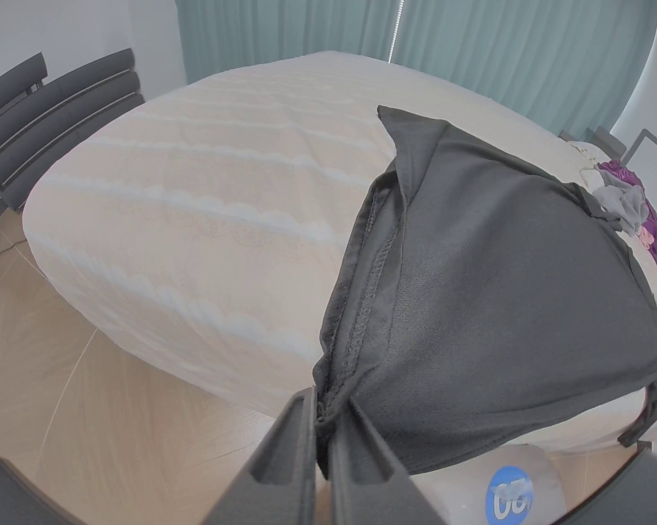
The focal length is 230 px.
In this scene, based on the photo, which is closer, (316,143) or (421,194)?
(421,194)

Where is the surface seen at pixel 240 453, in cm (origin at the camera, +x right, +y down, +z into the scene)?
(-17.8, 38.7, 36.3)

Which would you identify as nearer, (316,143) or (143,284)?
(143,284)

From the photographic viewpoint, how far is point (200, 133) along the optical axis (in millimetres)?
233

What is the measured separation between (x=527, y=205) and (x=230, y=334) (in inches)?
11.82

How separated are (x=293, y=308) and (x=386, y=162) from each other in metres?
0.18

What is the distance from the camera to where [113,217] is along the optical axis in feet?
0.49

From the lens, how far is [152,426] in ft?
1.16

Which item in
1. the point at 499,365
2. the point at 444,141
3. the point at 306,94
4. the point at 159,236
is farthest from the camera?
the point at 306,94

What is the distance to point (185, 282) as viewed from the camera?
134 mm

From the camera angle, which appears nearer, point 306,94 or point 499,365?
point 499,365

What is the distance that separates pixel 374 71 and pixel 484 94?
41.88 inches

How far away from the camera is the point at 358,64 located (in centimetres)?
73.2

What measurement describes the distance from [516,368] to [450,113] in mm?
530

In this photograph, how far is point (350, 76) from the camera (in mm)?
520

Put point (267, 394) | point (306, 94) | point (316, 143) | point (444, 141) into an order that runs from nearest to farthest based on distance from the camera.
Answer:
point (267, 394)
point (316, 143)
point (444, 141)
point (306, 94)

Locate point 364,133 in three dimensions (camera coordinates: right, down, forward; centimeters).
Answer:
(4.5, -15.9, 26.5)

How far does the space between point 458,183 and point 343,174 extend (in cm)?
11.1

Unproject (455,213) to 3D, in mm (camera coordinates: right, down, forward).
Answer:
(102, -40, 173)

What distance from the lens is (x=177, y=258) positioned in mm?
139

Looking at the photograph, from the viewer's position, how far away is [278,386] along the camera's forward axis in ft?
0.50

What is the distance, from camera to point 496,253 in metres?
0.16

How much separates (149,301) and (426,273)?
0.611 ft
